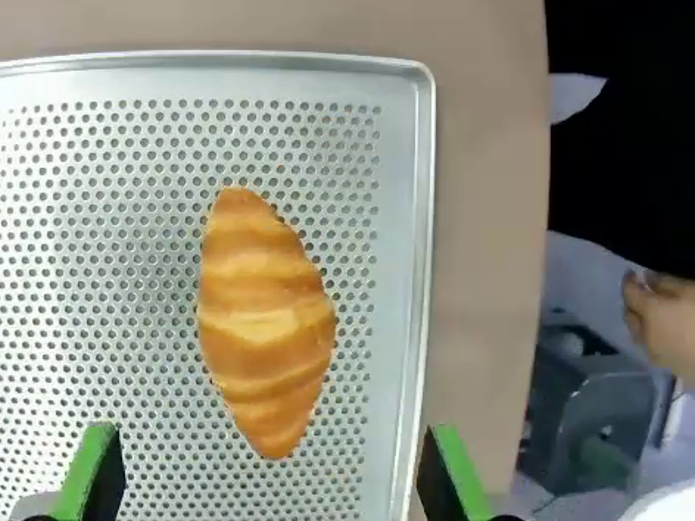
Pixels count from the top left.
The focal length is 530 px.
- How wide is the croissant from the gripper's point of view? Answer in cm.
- About 6.7 centimetres.
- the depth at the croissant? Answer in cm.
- About 24.5 centimetres.
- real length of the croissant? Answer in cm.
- About 13.2 centimetres.
